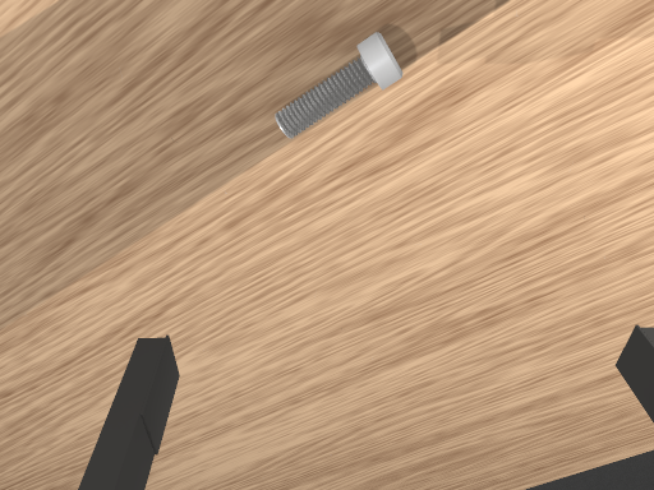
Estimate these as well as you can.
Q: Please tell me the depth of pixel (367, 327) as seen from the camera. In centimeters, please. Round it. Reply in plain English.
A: Looks like 36cm.
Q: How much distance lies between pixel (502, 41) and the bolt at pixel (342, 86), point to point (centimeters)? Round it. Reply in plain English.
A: About 9cm.
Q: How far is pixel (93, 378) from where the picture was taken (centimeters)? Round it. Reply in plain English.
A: It's 39cm away.
